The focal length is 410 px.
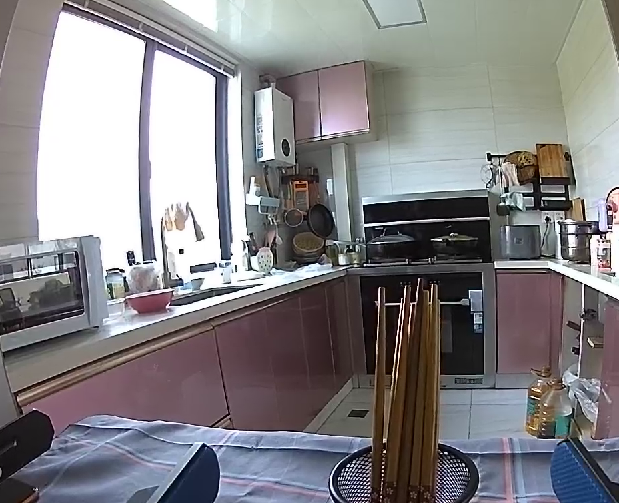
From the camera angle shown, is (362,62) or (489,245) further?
(362,62)

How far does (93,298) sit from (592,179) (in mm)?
2574

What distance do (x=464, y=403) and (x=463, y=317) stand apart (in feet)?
1.723

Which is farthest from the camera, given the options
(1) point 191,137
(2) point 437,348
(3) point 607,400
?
(1) point 191,137

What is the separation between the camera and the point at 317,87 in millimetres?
2950

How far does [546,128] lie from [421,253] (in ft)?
4.503

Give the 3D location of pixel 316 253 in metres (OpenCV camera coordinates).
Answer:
(0.051, 0.012, 3.045)

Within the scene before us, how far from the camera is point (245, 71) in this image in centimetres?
268.3

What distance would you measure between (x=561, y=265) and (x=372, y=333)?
4.054 feet

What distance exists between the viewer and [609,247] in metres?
1.500

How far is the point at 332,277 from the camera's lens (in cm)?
238.2

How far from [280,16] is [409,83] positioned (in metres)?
1.246

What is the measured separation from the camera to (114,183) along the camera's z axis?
5.893 feet

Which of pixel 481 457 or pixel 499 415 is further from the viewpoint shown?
pixel 499 415

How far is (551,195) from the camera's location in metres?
2.540

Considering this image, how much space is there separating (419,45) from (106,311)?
8.271 feet

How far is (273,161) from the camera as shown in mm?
2835

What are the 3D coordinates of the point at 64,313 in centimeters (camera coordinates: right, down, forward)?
(-65.7, 12.7, 94.0)

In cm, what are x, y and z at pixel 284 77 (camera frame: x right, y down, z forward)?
(-24.0, -138.5, 304.3)

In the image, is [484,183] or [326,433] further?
[484,183]

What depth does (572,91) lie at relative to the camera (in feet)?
7.237

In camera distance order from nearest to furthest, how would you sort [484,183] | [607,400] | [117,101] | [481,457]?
1. [481,457]
2. [607,400]
3. [117,101]
4. [484,183]

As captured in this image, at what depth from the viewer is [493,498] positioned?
0.280m
